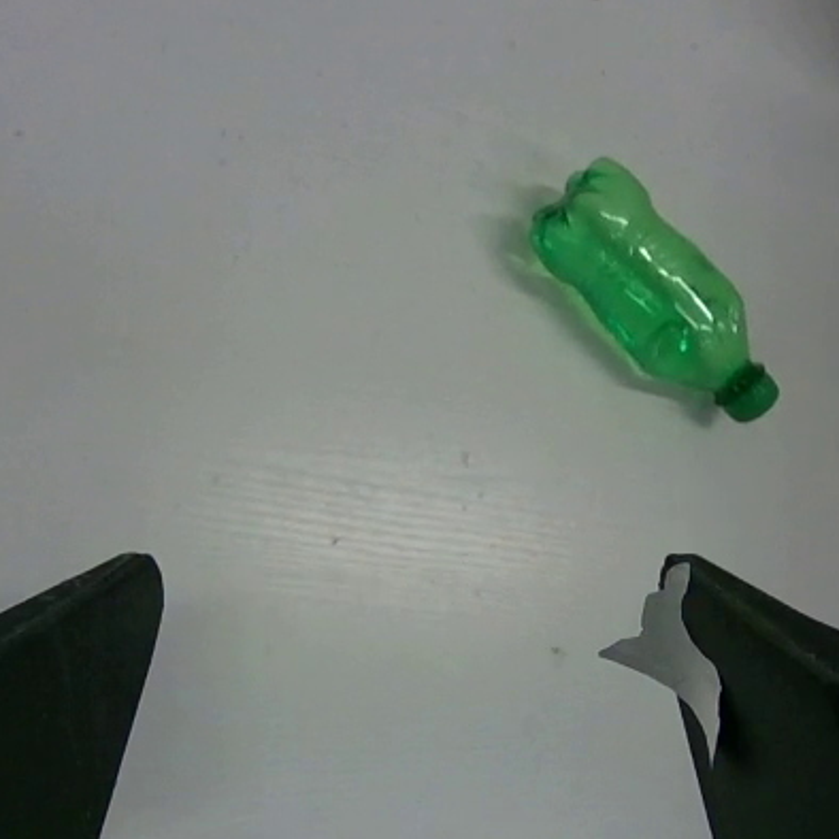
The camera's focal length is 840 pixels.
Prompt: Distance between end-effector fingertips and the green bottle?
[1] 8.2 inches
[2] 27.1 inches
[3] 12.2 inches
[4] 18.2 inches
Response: [3] 12.2 inches

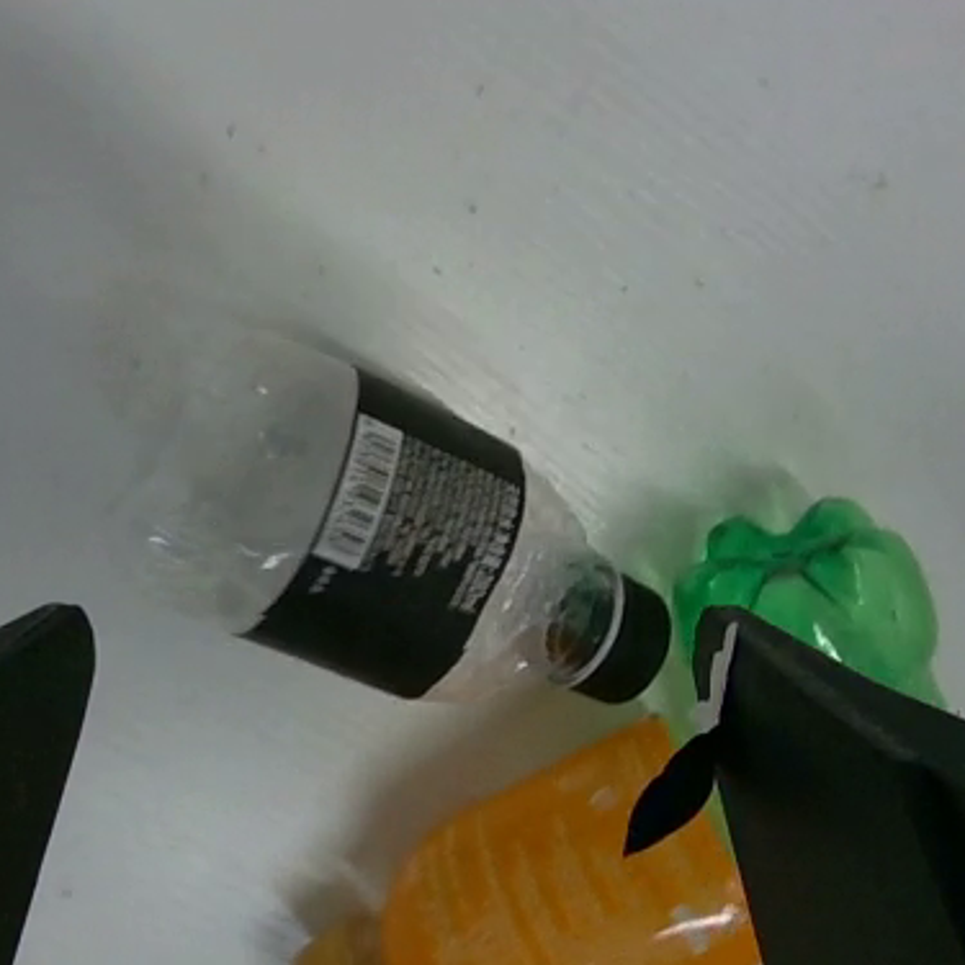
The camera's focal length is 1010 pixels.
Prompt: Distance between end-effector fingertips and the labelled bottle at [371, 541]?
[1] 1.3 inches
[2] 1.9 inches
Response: [2] 1.9 inches

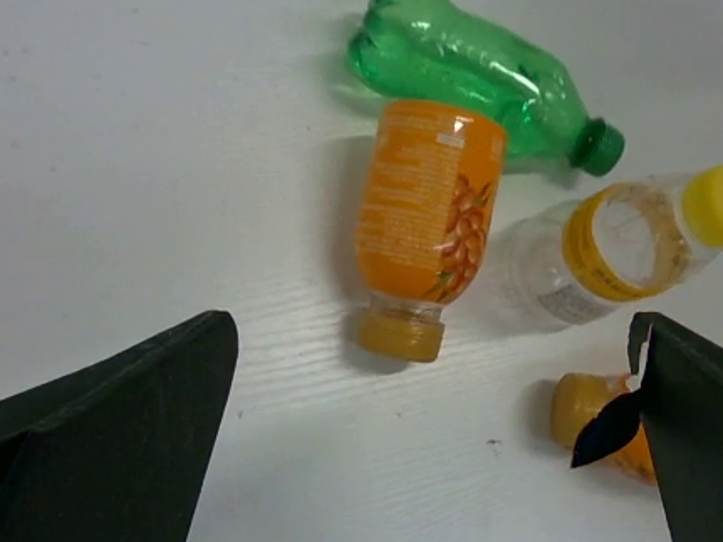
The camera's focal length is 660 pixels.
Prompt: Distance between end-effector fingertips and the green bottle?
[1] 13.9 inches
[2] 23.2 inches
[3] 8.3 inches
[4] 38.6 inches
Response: [3] 8.3 inches

